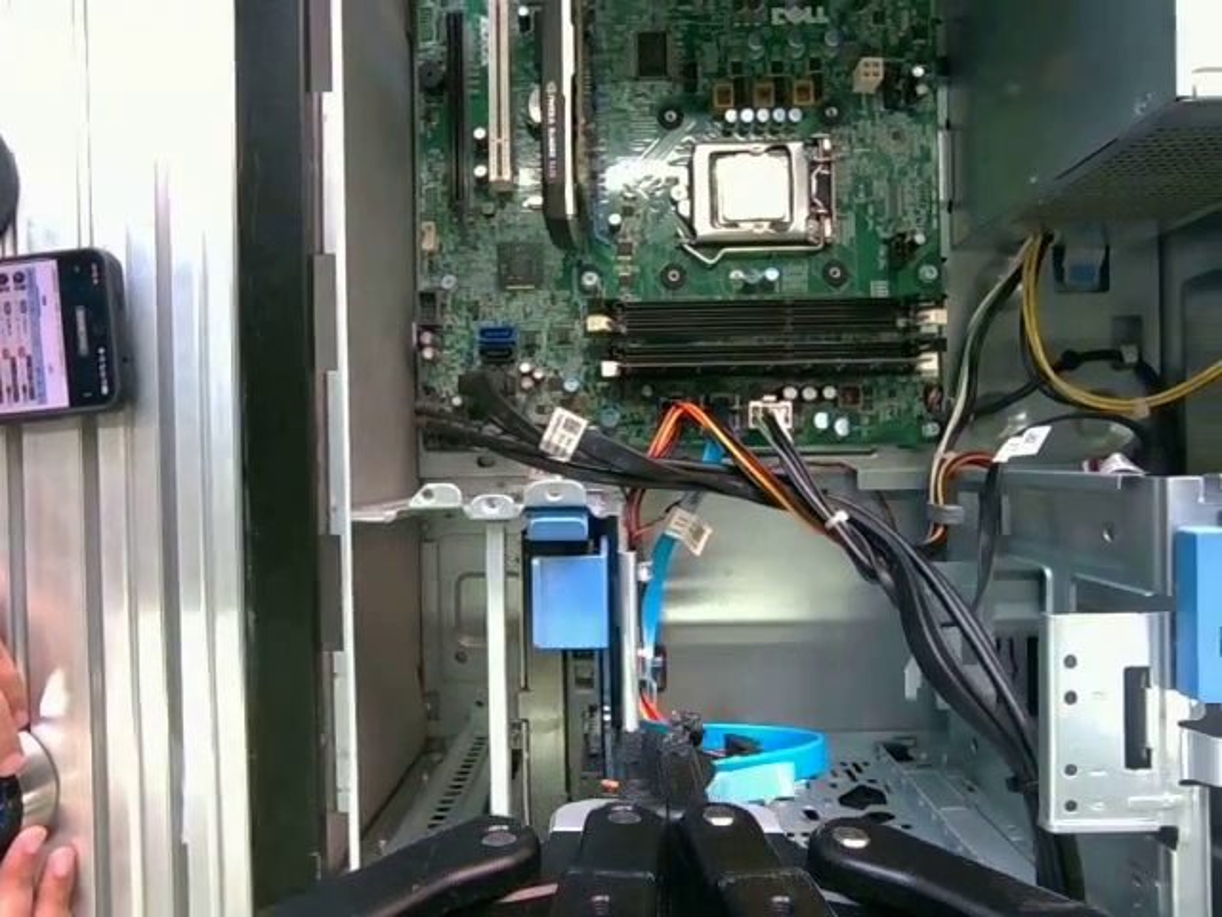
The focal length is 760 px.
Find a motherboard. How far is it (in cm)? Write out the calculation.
Location: (676, 195)
Edge pixels: (419, 223), (938, 223)
Size in the image = 938 - 419 = 519 px
Real size ≈ 24.3 cm
Depth = focal length × real size / size in the image = 760 × 24.3 / 519 = 35.6 cm
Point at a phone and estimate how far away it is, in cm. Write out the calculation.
Location: (62, 297)
Edge pixels: (64, 251), (64, 415)
Size in the image = 415 - 251 = 164 px
Real size ≈ 8.0 cm
Depth = focal length × real size / size in the image = 760 × 8.0 / 164 = 37.1 cm
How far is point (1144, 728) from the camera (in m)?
0.207
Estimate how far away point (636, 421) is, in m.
0.352
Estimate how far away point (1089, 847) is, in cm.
23.7
